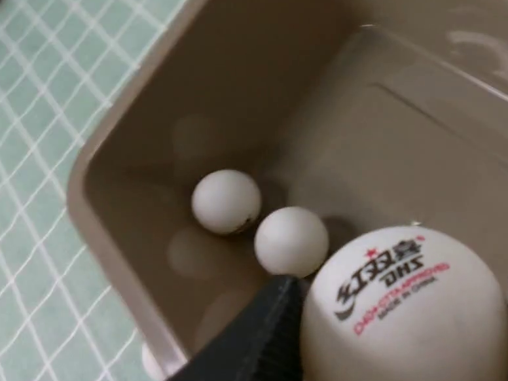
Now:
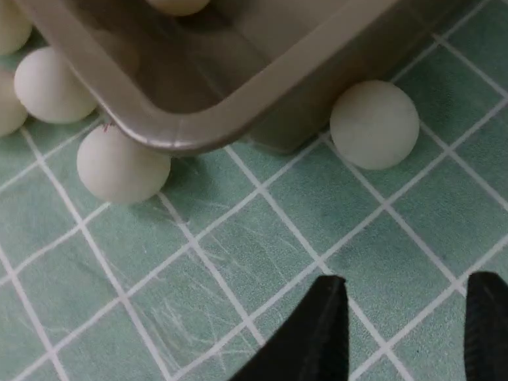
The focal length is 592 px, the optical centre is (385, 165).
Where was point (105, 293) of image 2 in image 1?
out of view
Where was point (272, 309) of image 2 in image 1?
out of view
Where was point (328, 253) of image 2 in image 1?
out of view
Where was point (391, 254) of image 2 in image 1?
out of view
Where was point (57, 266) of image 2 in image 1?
out of view
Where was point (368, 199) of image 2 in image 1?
out of view
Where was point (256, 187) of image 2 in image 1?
out of view
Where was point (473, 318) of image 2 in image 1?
on the gripper
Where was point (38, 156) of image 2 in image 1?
out of view
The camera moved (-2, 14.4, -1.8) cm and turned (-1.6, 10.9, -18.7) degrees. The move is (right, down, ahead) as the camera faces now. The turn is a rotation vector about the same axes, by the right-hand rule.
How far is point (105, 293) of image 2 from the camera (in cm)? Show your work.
In image 1: out of view, so can't triangulate
Estimated depth: about 26.9 cm
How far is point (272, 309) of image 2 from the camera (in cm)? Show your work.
In image 1: out of view, so can't triangulate
Estimated depth: about 25.4 cm
